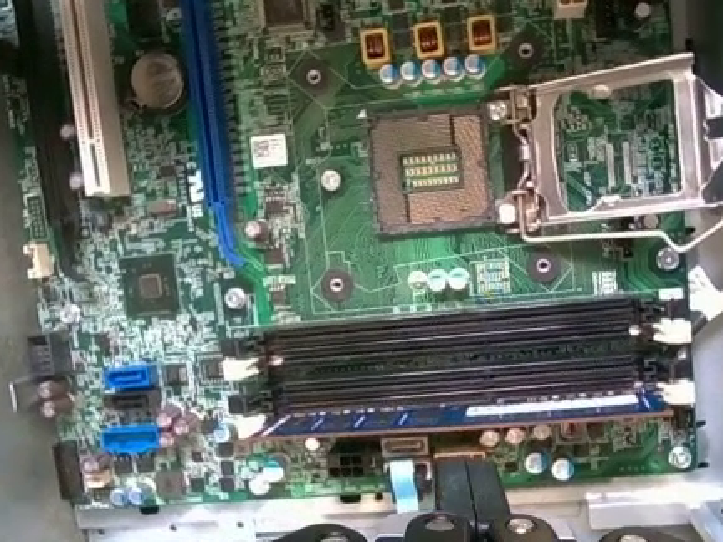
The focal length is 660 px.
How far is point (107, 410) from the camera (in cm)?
25.8
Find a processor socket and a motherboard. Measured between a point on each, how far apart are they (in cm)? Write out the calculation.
Processor socket: at (440, 171), depth: about 23.5 cm
Motherboard: at (317, 248), depth: about 24.3 cm
Gap in the image plane: about 5.3 cm
Depth gap = 24.3 - 23.5 = 0.8 cm
Distance = sqrt(gap in the image plane^2 + depth gap^2) = sqrt(5.3^2 + 0.8^2) = 5.4 cm
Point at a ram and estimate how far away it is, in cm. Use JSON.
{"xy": [467, 414], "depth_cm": 21.9}
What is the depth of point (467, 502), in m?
0.141
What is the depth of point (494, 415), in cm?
21.4
